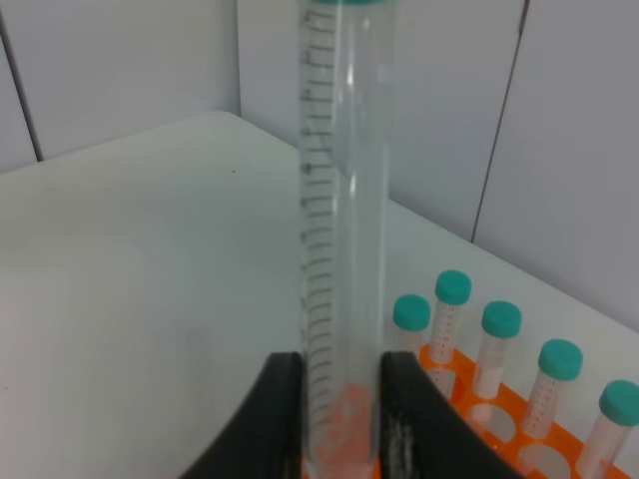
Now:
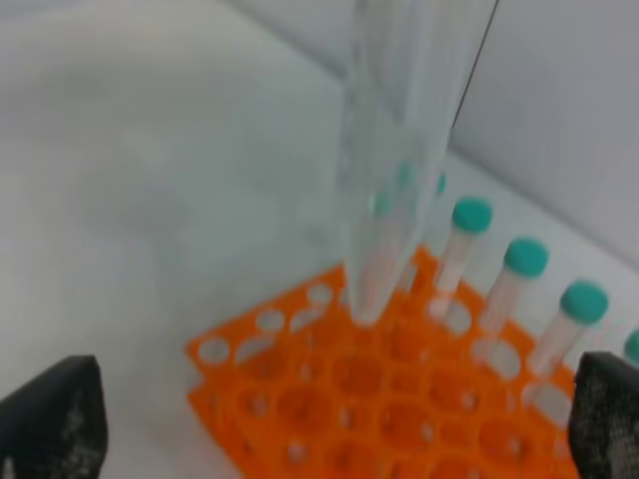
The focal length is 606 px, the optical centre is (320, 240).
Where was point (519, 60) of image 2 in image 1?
[534, 161]
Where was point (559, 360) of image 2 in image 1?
[610, 464]
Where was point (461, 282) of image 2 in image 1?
[501, 388]
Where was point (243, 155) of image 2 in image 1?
[277, 269]
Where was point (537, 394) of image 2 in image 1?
out of view
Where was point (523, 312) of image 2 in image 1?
[571, 411]
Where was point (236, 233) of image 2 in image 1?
[274, 348]
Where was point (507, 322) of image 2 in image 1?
[552, 427]
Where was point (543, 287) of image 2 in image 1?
[589, 383]
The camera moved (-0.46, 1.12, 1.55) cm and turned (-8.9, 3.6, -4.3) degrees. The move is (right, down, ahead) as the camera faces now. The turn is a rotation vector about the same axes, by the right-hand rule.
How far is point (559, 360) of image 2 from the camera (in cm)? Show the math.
In image 1: (610, 464)
Lens distortion: small
With the camera's turn undone = (610, 464) rotated by (8.9, -3.6, 4.3) degrees = (540, 376)
Parallax in x = 540 - 559 = -19 px
Pixels from centre = 540 - 320 = 220 px
Depth = (focal length * move right - pixels from centre * move ahead) / parallax = (606 * (-0.46) - 220 * 1.55) / (-19) = (-278.76 - 341) / (-19) = -619.76 / (-19) = 32.6 cm
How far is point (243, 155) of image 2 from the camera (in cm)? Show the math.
In image 1: (277, 269)
Lens distortion: small
With the camera's turn undone = (277, 269) rotated by (8.9, -3.6, 4.3) degrees = (240, 170)
Parallax in y = 170 - 155 = 15 px
Pixels from centre = 170 - 240 = -70 px
Depth = (focal length * move down - pixels from centre * move ahead) / parallax = (606 * 1.12 - (-70) * 1.55) / 15 = (678.72 - (-108.5)) / 15 = 787.22 / 15 = 52.5 cm
